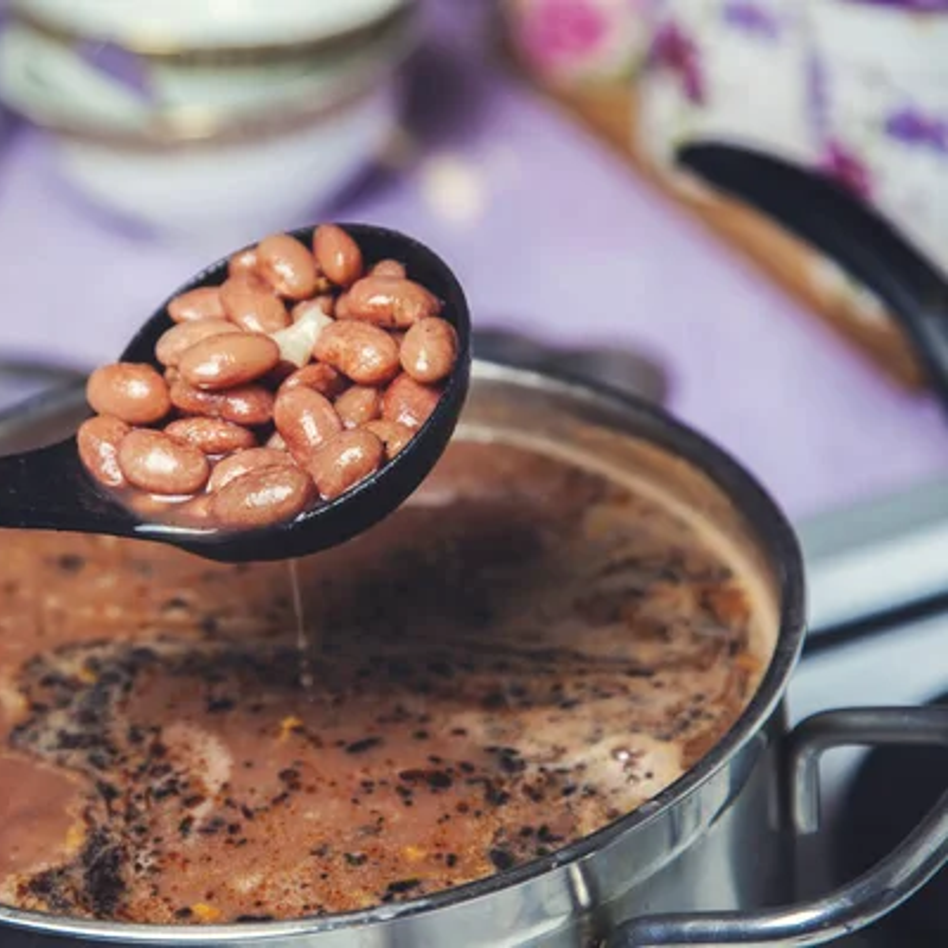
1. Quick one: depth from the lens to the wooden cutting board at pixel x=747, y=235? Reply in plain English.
Estimated at 78.8 cm.
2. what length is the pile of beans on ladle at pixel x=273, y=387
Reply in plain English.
7.1 cm or so.
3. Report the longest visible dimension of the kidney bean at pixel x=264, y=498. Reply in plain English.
It's about 1.8 cm long.
